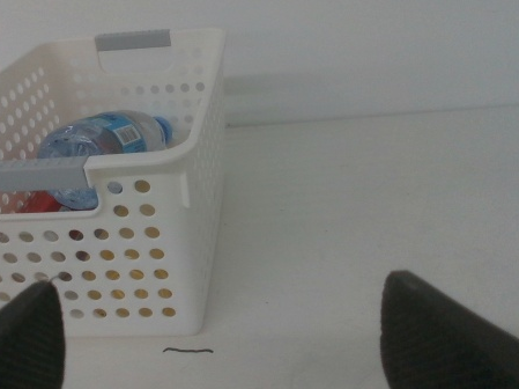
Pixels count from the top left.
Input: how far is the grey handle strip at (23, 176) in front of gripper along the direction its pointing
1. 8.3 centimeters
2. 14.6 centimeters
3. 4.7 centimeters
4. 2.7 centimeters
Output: 2
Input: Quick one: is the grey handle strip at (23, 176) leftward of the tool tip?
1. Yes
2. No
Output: 1
